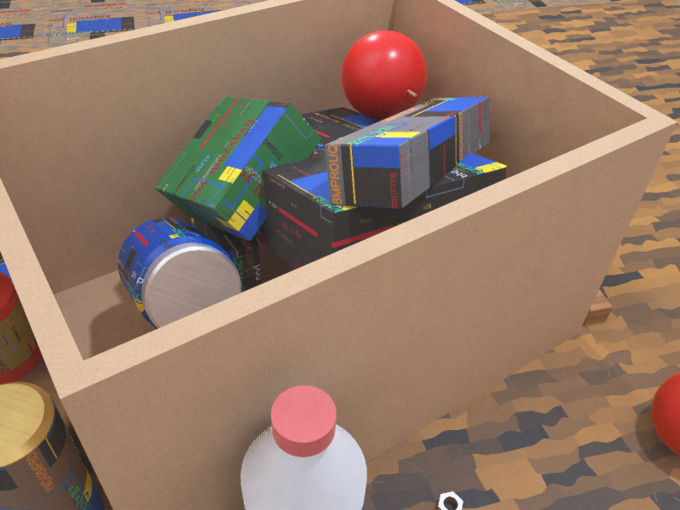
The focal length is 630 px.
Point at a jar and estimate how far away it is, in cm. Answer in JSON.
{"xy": [174, 270], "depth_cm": 42.5}
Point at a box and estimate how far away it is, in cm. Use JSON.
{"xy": [236, 162], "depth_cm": 44.8}
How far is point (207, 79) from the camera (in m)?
0.533
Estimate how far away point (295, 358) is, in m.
0.330
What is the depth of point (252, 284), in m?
0.557
